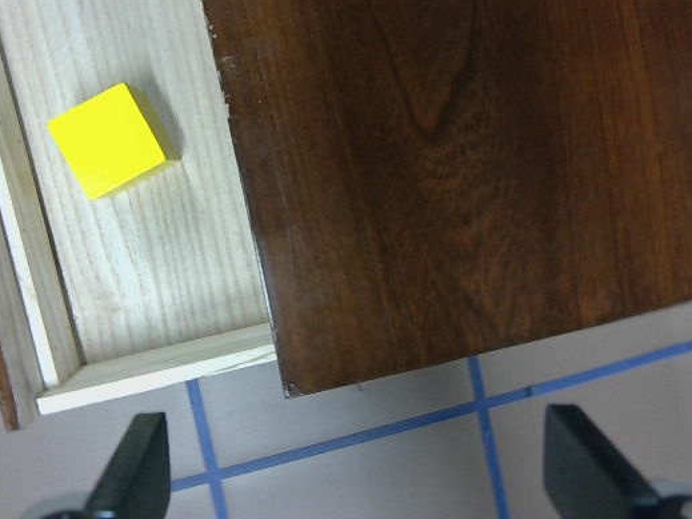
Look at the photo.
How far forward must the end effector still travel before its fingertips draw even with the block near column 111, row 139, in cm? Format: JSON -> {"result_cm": 18.8}
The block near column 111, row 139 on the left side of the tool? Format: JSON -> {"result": true}
